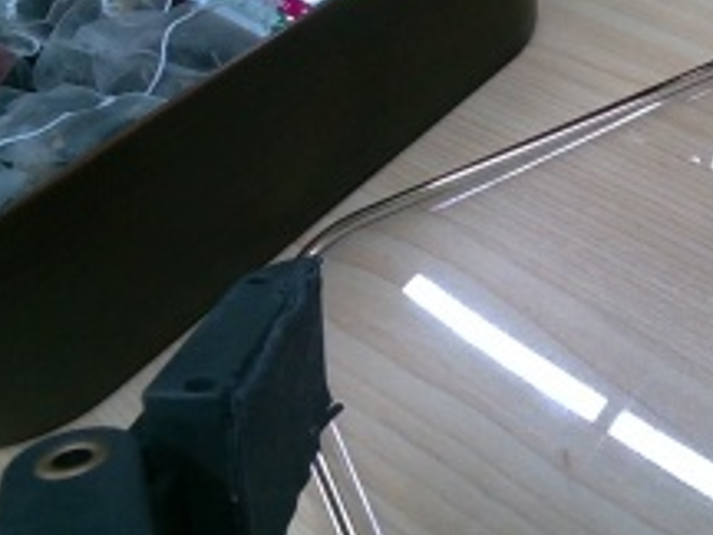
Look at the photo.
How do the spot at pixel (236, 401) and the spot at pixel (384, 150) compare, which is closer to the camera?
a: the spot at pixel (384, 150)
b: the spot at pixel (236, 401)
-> b: the spot at pixel (236, 401)
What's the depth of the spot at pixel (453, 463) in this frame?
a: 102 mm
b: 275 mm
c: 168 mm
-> c: 168 mm
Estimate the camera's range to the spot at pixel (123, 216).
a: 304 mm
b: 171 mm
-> b: 171 mm
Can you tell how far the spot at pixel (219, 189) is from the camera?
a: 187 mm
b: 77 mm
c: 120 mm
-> a: 187 mm
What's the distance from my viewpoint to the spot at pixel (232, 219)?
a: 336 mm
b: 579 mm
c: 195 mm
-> c: 195 mm
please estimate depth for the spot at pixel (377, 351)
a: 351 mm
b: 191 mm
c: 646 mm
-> b: 191 mm
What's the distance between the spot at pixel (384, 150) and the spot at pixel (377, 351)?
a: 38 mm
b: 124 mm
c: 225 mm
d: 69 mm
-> d: 69 mm
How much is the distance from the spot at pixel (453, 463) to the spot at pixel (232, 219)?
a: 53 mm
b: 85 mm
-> b: 85 mm
